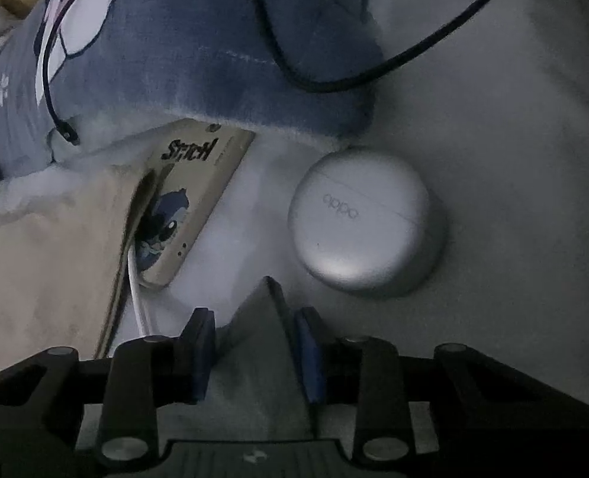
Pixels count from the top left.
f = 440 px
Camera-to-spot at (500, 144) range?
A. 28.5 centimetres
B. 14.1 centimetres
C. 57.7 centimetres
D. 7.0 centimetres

B

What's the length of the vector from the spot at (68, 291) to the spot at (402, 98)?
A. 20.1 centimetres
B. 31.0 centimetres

A

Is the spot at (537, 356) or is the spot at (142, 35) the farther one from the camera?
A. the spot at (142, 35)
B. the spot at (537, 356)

A

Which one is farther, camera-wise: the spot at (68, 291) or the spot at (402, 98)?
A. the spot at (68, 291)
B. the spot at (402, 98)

A

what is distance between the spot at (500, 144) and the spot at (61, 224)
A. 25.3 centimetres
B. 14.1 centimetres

A

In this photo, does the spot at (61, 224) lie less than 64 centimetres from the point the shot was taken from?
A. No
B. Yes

B

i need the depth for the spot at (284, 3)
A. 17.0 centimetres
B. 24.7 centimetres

A

